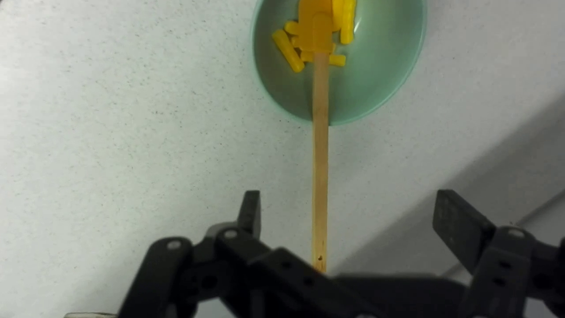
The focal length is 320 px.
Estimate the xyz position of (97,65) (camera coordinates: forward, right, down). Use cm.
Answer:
(34.4, -19.8, -10.0)

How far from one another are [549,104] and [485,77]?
0.482ft

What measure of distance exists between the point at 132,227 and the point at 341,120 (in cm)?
33.4

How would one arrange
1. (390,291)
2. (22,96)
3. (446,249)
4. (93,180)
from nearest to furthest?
(390,291), (22,96), (93,180), (446,249)

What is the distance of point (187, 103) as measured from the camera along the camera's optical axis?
1.263ft

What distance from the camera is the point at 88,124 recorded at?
0.37m

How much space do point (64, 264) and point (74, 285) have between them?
0.157 ft

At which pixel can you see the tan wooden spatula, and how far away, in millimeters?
(321, 145), 311 millimeters

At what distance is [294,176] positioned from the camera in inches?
18.80

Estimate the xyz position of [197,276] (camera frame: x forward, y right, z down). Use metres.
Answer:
(0.111, -0.030, 0.040)

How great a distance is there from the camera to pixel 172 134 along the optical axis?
1.318 ft

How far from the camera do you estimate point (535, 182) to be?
489mm

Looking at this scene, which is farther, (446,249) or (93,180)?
(446,249)

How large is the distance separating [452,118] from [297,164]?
9.53 inches

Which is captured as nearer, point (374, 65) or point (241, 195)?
point (374, 65)

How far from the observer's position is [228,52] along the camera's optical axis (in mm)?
365

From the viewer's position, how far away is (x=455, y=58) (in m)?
0.43

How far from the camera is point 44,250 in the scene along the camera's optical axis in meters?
0.45
